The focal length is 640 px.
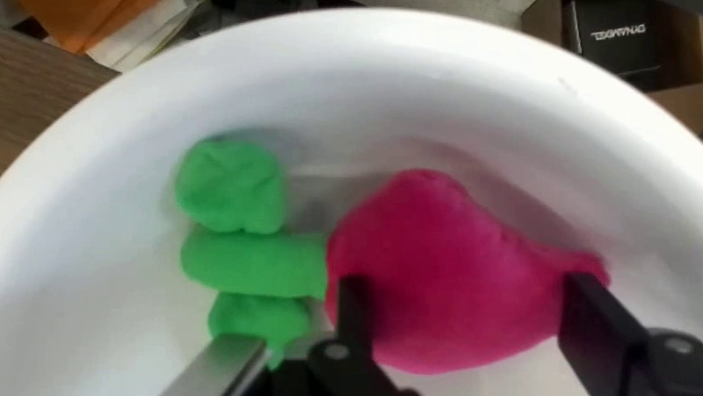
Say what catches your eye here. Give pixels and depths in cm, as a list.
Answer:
- fruit plush toy (449, 249): 15.7 cm
- white bowl (19, 275): 16.7 cm

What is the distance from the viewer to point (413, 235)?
0.524 ft

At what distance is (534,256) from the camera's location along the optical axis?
162mm

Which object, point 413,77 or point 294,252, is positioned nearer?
point 413,77

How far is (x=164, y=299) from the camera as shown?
205mm

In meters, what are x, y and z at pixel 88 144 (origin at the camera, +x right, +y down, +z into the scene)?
(-0.063, -0.012, 0.156)

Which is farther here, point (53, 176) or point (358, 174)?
point (358, 174)

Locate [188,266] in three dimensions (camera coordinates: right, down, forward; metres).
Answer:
(-0.047, 0.020, 0.184)

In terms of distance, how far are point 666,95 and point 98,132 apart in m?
0.814

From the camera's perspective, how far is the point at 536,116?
0.146 m

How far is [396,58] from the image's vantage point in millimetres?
143

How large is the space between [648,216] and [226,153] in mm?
105

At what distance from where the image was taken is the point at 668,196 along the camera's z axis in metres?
0.145

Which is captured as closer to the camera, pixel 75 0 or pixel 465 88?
pixel 465 88

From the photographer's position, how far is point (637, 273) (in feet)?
0.549

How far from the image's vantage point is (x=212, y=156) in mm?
168

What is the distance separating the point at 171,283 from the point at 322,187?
5.8cm

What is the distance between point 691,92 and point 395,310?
31.11 inches
